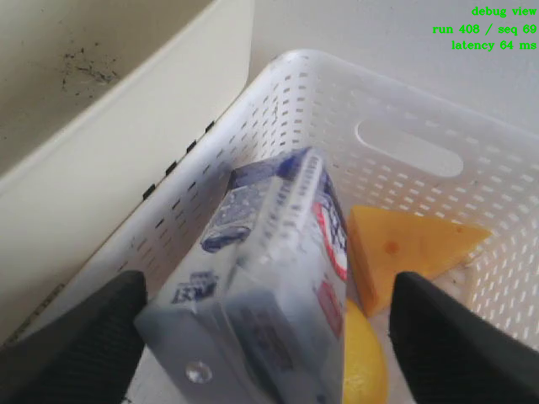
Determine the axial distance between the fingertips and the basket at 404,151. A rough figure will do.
102 millimeters
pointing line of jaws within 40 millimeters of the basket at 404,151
no
